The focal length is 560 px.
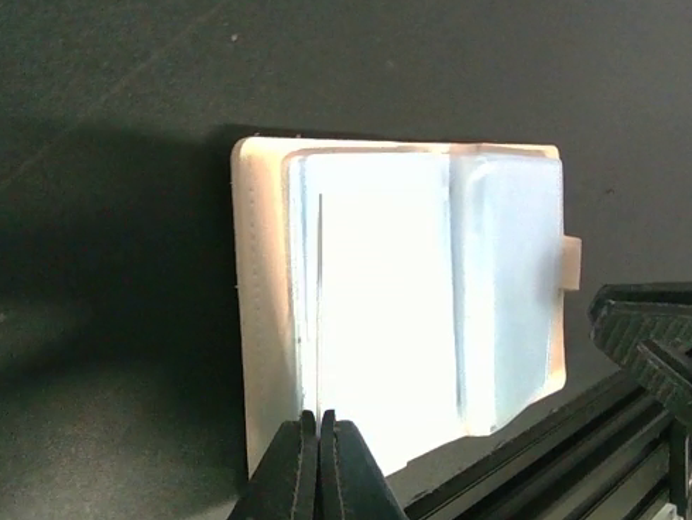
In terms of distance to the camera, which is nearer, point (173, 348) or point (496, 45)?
point (173, 348)

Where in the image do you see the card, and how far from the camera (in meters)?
(321, 294), 0.143 meters

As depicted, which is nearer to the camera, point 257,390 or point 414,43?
point 257,390

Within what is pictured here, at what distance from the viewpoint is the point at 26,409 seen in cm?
10.8

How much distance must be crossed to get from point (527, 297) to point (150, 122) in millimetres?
145

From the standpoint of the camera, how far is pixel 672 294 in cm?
19.9

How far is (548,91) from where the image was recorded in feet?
0.77

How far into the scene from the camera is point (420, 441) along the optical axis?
6.85 inches

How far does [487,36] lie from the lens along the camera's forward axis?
20.6 centimetres

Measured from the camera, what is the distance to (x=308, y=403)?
5.64 inches

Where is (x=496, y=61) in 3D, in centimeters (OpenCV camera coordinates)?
(5.6, -7.4, 21.0)

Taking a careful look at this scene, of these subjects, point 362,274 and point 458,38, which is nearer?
point 362,274

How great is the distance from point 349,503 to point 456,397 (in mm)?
128

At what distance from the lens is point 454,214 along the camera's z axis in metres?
0.18

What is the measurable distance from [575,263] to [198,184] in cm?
16.5

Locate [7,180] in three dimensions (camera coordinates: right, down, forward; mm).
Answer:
(-66, -16, 104)

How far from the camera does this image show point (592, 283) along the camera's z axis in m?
0.27

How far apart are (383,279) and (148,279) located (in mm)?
64
